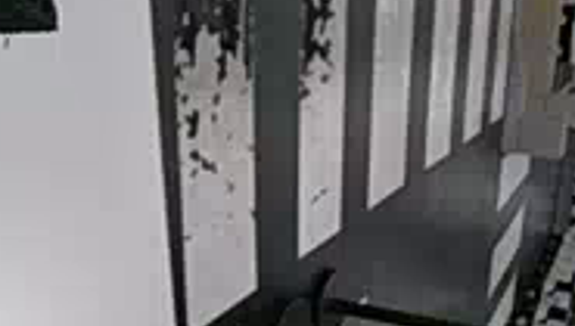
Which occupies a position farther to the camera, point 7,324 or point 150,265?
point 150,265

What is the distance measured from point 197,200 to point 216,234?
0.151 m

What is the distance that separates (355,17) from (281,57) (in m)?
0.647

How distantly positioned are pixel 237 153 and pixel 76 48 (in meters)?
1.653

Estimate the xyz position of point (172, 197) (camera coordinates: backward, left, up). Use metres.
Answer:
(-1.846, 0.311, -0.097)

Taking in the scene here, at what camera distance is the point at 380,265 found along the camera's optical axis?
3514 mm

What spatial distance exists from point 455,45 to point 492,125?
64.71 inches

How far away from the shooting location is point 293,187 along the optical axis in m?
2.501

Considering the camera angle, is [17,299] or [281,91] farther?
[281,91]

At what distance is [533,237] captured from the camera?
9.181 meters

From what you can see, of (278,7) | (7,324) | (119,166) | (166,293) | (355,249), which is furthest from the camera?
(355,249)

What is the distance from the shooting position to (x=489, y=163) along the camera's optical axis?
5837mm

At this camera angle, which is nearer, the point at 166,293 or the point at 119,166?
the point at 119,166

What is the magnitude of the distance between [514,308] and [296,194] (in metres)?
6.775

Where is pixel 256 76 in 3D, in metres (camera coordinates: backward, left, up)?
(-2.178, 0.096, 0.270)

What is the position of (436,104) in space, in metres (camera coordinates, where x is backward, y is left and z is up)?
(-4.064, -0.895, 0.346)

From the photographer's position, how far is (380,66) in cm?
317.2

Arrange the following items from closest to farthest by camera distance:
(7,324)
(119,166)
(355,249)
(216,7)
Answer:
(7,324) → (119,166) → (216,7) → (355,249)

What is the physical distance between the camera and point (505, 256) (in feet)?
23.571

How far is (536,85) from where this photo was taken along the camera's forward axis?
6.427 meters

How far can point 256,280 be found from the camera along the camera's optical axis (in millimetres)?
2316

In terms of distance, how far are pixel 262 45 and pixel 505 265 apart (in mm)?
5842

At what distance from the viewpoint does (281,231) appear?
2454 millimetres
